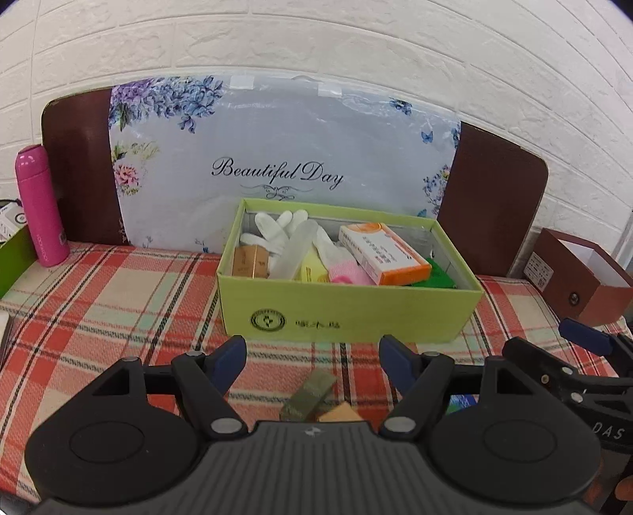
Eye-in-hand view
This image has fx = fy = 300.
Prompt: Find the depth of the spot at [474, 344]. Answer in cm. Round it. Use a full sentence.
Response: The range from the camera to the spot at [474, 344] is 34 cm.

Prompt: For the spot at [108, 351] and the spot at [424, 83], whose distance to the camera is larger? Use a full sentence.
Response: Checking the spot at [108, 351] against the spot at [424, 83], the farther from the camera turns out to be the spot at [424, 83].

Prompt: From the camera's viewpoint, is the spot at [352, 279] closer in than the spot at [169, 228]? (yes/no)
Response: Yes

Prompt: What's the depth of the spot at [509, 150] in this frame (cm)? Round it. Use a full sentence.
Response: The spot at [509, 150] appears at a camera distance of 35 cm.

